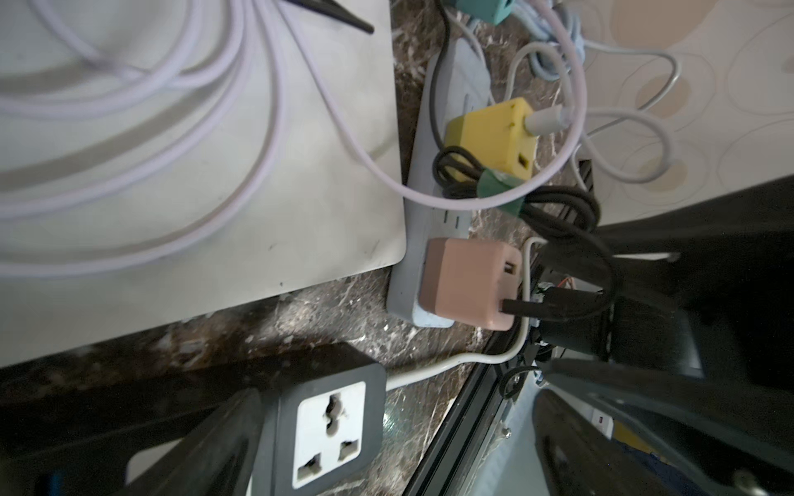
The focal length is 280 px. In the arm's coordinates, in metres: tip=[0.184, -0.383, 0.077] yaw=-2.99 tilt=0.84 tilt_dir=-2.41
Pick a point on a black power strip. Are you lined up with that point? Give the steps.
Black power strip: pixel (331, 421)
Spot straight below the gripper: (327, 362)
Error right in the picture ≈ -0.001 m
Error up in the picture ≈ -0.024 m
Picture right, in the arm's axes = (cos(yaw), sin(yaw)) = (cos(-2.99), sin(-2.99)) = (-0.989, -0.151)
Picture up, in the arm's axes = (-sin(yaw), cos(yaw)) = (0.151, -0.989)
Move = error right × picture right + error up × picture up = -0.001 × (-0.989, -0.151) + (-0.024) × (0.151, -0.989) = (-0.003, 0.024) m
Target = tip + move = (0.184, -0.383) + (-0.003, 0.024) = (0.181, -0.359) m
Length of the move = √((-0.003)² + 0.024²) = 0.024 m
Lined up (within 0.02 m)? 0.024 ≥ 0.02, so no
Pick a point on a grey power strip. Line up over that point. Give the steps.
Grey power strip: pixel (419, 240)
Spot straight below the gripper: (327, 362)
Error right in the picture ≈ 0.068 m
Error up in the picture ≈ 0.050 m
Picture right, in the arm's axes = (cos(yaw), sin(yaw)) = (cos(-2.99), sin(-2.99)) = (-0.989, -0.151)
Picture up, in the arm's axes = (-sin(yaw), cos(yaw)) = (0.151, -0.989)
Move = error right × picture right + error up × picture up = 0.068 × (-0.989, -0.151) + 0.050 × (0.151, -0.989) = (-0.060, -0.060) m
Target = tip + move = (0.184, -0.383) + (-0.060, -0.060) = (0.124, -0.443) m
Length of the move = √((-0.060)² + (-0.060)²) = 0.085 m
Lined up before the move (within 0.02 m)? 0.085 ≥ 0.02, so no
